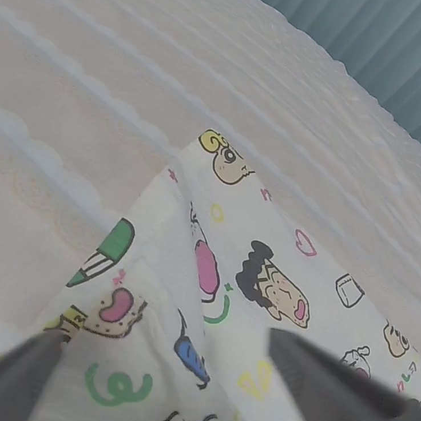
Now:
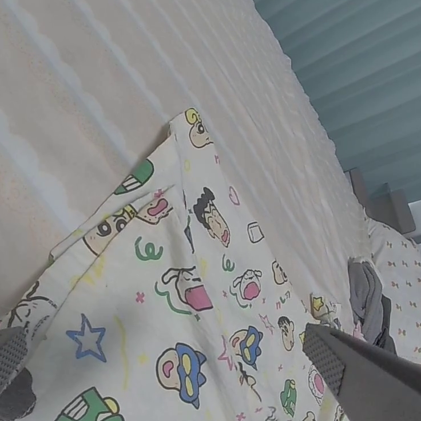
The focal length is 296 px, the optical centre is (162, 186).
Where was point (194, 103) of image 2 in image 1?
[218, 126]
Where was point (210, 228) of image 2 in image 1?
[272, 304]
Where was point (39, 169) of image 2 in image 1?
out of view
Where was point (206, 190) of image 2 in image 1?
[256, 245]
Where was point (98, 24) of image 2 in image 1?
[63, 59]
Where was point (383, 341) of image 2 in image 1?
out of view
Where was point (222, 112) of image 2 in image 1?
[269, 132]
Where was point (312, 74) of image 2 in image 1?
[371, 74]
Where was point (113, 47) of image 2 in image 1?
[85, 79]
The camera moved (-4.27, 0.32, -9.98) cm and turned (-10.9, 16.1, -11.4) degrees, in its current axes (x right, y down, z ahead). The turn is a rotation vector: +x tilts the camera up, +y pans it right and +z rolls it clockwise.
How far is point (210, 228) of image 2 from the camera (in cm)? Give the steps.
In image 1: (272, 304)
Lens distortion: too large to triangulate
Depth ~ 28.3 cm
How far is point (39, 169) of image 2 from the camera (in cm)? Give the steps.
In image 1: out of view, so can't triangulate
Depth ~ 17.3 cm
